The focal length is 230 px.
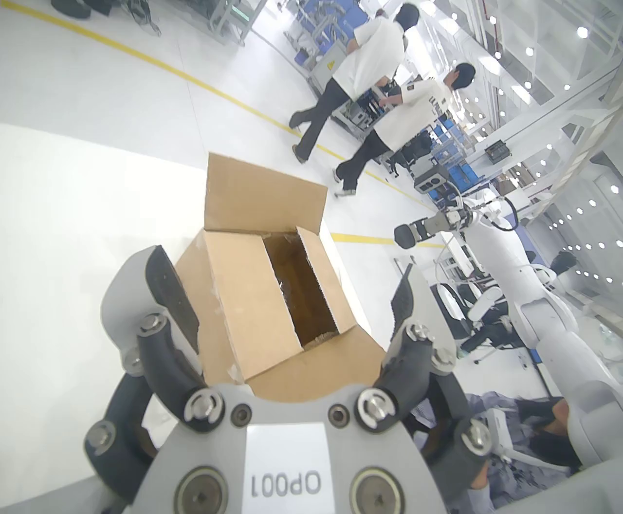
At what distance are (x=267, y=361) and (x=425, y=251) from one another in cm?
494.6

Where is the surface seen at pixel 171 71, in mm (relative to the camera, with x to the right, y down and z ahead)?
(-1022, -1491, 1817)

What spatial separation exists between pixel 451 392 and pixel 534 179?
9421 mm

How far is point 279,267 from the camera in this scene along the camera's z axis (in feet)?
2.205

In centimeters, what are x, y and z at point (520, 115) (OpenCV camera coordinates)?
(569.9, -352.5, 544.2)

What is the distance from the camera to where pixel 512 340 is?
306.9 cm

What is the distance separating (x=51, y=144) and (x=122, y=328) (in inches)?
23.31

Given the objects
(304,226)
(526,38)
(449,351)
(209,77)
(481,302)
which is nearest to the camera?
(449,351)

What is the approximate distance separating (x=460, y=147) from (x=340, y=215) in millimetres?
6337

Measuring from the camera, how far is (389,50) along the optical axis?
78.28 inches

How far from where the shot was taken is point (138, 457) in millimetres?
61

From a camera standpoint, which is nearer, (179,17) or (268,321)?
(268,321)

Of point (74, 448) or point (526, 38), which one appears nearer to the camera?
point (74, 448)

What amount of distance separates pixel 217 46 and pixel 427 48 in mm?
5797

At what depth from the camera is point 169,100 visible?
5.417ft

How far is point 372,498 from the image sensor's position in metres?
0.045

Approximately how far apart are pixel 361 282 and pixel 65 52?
2789mm

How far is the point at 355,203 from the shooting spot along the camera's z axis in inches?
128.92

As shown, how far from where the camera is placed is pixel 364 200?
359.8 centimetres

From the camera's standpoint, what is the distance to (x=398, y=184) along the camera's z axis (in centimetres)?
582.0

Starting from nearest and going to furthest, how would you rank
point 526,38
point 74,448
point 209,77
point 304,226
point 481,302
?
point 74,448, point 304,226, point 209,77, point 481,302, point 526,38

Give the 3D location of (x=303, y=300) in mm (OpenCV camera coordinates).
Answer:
(19, 124, 625)

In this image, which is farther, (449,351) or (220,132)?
(220,132)
